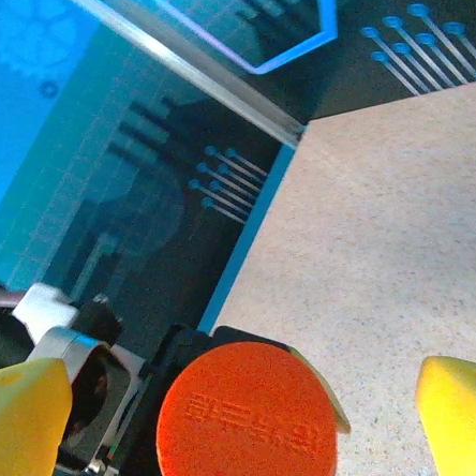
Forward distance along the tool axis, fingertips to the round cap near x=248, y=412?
0.5 inches.
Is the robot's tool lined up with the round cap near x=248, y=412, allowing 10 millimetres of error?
Nope.
